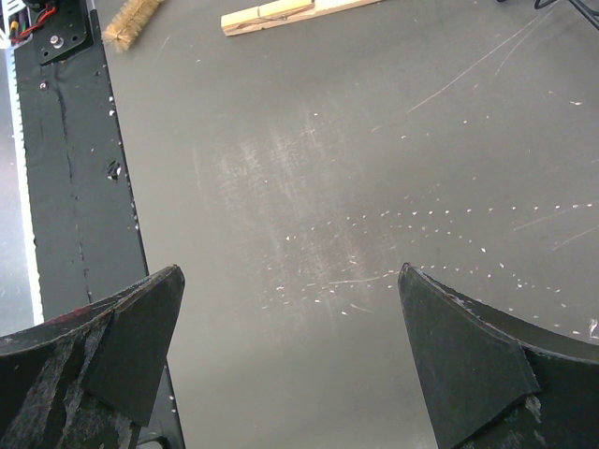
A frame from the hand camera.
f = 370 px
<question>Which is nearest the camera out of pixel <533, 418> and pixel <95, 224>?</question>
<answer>Pixel <533, 418></answer>
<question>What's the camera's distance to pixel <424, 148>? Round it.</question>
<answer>About 29 centimeters</answer>
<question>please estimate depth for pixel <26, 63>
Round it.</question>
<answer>About 42 centimeters</answer>
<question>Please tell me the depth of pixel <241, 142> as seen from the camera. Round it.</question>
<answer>About 33 centimeters</answer>
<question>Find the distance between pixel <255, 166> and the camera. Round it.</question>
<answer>About 33 centimeters</answer>
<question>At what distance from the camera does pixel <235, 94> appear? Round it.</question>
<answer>About 35 centimeters</answer>
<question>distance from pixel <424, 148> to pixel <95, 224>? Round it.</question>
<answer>About 31 centimeters</answer>
